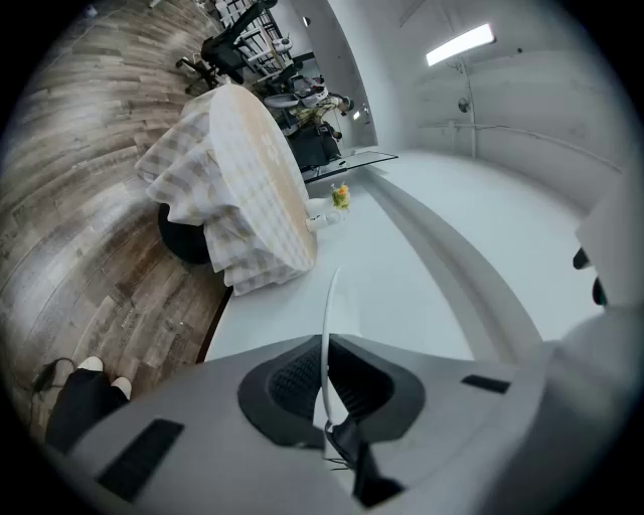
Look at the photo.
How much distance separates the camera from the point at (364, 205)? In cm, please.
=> roughly 138.4 cm
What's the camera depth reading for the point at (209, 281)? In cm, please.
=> roughly 79.2 cm
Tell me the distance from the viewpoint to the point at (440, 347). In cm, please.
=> roughly 41.5 cm
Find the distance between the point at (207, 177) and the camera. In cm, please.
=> roughly 27.8 cm
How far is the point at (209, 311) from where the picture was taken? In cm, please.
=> roughly 73.4 cm
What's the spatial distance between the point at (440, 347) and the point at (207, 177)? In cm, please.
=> roughly 86.1 cm
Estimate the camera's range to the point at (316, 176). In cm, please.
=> roughly 149.3 cm
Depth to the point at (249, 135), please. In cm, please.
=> roughly 40.3 cm
